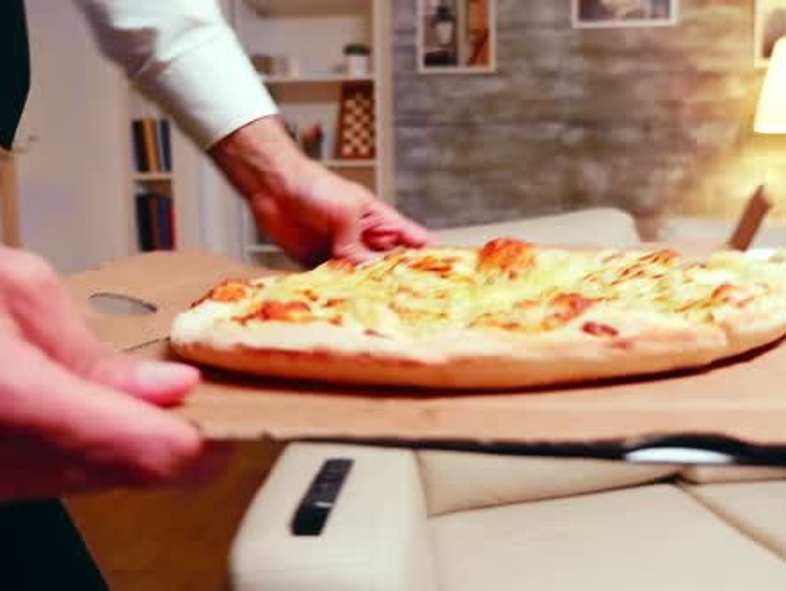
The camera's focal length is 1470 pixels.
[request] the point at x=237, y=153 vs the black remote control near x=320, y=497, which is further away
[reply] black remote control near x=320, y=497
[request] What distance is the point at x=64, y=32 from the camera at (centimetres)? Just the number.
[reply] 475.8
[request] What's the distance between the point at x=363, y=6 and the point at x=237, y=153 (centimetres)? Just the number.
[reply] 309.2
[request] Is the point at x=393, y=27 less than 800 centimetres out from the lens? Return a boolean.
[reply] true
